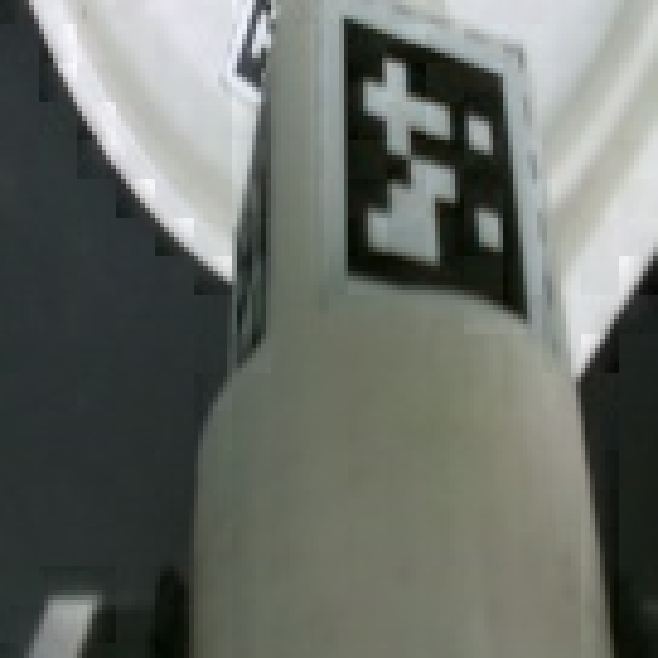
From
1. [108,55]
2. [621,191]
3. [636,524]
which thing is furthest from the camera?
[636,524]

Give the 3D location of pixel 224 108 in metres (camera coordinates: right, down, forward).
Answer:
(-0.030, -0.036, 0.221)

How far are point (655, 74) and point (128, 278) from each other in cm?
16.3

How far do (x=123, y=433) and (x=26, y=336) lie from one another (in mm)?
34

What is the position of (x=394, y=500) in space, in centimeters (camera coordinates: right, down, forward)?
(0.6, 0.9, 7.1)

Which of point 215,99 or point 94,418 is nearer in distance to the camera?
point 215,99

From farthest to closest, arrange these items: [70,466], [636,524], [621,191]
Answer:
[636,524] > [70,466] > [621,191]

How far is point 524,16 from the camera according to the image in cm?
23.3

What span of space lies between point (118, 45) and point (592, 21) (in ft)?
0.47

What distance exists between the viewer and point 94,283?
0.23 meters

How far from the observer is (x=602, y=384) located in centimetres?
29.0

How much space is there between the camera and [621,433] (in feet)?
0.99

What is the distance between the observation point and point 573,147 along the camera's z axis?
23.6 centimetres

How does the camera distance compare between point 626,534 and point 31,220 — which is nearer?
point 31,220

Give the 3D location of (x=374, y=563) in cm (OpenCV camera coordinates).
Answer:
(0.4, 1.2, 7.0)

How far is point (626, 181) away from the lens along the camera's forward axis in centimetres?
22.6

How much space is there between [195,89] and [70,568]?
10.5cm

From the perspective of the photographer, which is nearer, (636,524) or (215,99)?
(215,99)

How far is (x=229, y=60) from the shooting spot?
0.22 metres

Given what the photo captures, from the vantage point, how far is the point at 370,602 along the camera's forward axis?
69 millimetres

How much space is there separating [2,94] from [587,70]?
172mm

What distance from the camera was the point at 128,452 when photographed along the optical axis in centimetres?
25.1
